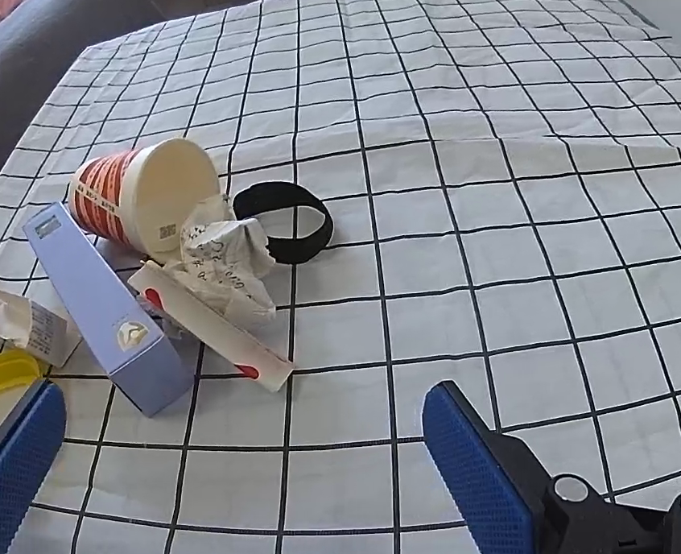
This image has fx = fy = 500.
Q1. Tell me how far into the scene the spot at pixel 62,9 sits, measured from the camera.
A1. 30.7 inches

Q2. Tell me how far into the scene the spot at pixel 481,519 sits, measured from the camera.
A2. 3.4 inches

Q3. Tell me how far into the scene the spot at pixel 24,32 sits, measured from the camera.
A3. 27.2 inches

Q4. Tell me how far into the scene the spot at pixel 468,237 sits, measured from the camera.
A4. 10.6 inches

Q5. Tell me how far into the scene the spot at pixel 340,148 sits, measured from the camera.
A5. 12.8 inches

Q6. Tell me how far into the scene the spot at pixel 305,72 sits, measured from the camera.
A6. 16.3 inches

